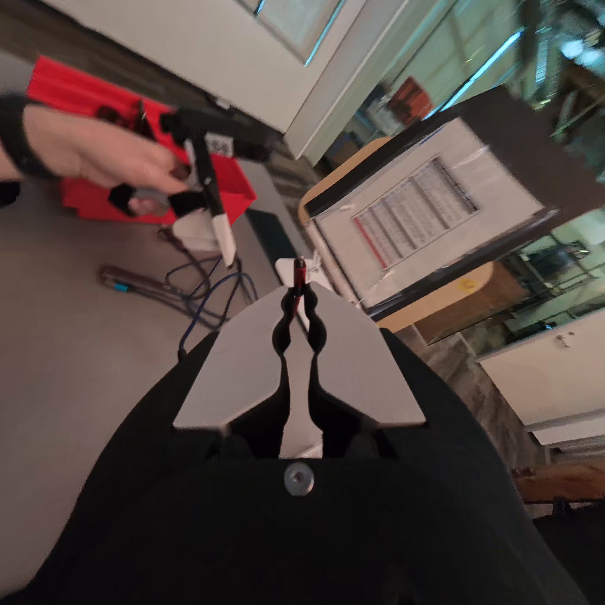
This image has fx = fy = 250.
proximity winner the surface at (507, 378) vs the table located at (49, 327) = table located at (49, 327)
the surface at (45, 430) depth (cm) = 24.9
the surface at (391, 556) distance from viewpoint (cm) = 4.1
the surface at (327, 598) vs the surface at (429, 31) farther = surface at (429, 31)
